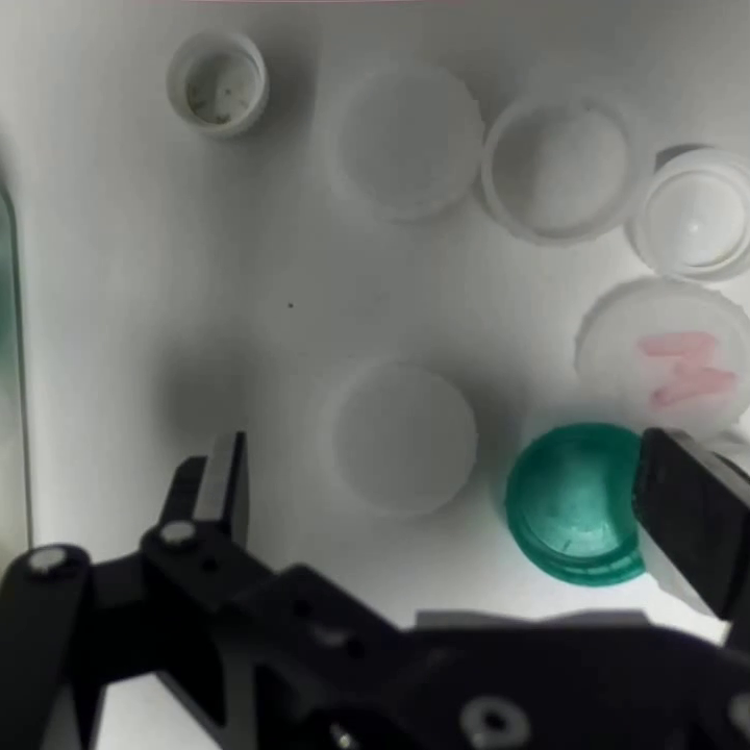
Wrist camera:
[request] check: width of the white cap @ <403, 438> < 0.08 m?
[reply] yes
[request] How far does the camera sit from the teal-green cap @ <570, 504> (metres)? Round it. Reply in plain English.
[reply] From the viewpoint of this photo, the teal-green cap @ <570, 504> is 0.18 m away.
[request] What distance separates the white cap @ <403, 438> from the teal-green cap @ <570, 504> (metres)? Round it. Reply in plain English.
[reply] Measured point to point, the white cap @ <403, 438> and the teal-green cap @ <570, 504> are 0.04 m apart.
